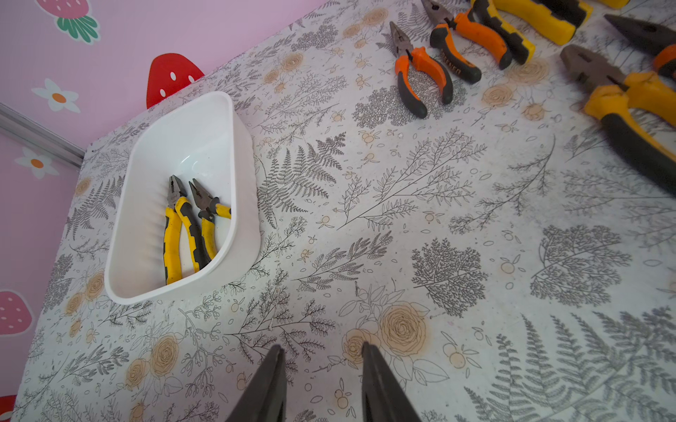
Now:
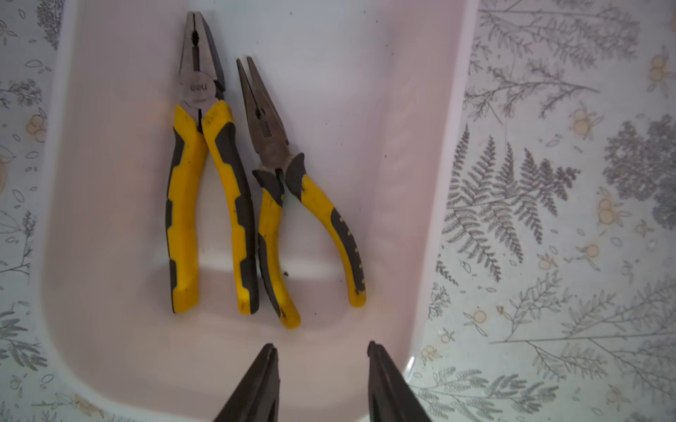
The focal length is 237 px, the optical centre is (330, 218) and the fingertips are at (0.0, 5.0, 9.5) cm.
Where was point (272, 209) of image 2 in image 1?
[206, 224]
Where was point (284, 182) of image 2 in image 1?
[210, 211]
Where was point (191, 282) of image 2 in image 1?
[174, 274]
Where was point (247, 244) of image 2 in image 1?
[196, 243]
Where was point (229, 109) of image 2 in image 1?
[185, 198]
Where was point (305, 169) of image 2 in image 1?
[219, 201]
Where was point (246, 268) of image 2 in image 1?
[197, 253]
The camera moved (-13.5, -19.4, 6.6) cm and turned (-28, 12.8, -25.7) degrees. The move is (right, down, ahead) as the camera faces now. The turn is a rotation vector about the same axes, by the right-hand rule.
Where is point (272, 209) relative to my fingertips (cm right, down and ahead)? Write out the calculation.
In image 1: (206, 224)
Lens distortion: small
Without the rotation = (206, 224) rotated by (28, -12.8, 25.7) degrees = (139, -5)
Disparity in y = -5 − 209 = -214 px
Pixels from centre = -5 − 218 = -223 px
Depth = (focal length × move down − pixels from centre × move ahead) ÷ disparity = (237 × (-19.4) − (-223) × 6.6) ÷ (-214) = (-4597.8 − (-1471.8)) ÷ (-214) = -3126 ÷ (-214) = 14.6 cm
Right of the camera = (x − centre x) × depth ÷ focal length = (272 − 330) × 14.6 ÷ 237 = -3.6 cm
Down from the camera = (y − centre y) × depth ÷ focal length = (209 − 218) × 14.6 ÷ 237 = -0.6 cm
From the fingertips = (right, down, depth) − fingertips = (-3.6, -0.6, 14.6) − (0.0, 5.0, 9.5) = (-3.6, -5.6, 5.1) cm
Between the fingers? no
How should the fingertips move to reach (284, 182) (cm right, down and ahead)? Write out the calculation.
In image 1: (210, 211)
Lens distortion: small
Without the rotation = (210, 211) rotated by (28, -12.8, 25.7) degrees = (148, -23)
Disparity in y = -23 − 182 = -205 px
Pixels from centre = -23 − 218 = -241 px
Depth = (focal length × move down − pixels from centre × move ahead) ÷ disparity = (237 × (-19.4) − (-241) × 6.6) ÷ (-205) = (-4597.8 − (-1590.6)) ÷ (-205) = -3007.2 ÷ (-205) = 14.7 cm
Right of the camera = (x − centre x) × depth ÷ focal length = (284 − 330) × 14.7 ÷ 237 = -2.9 cm
Down from the camera = (y − centre y) × depth ÷ focal length = (182 − 218) × 14.7 ÷ 237 = -2.2 cm
From the fingertips = (right, down, depth) − fingertips = (-2.9, -2.2, 14.7) − (0.0, 5.0, 9.5) = (-2.9, -7.2, 5.2) cm
Between the fingers? no
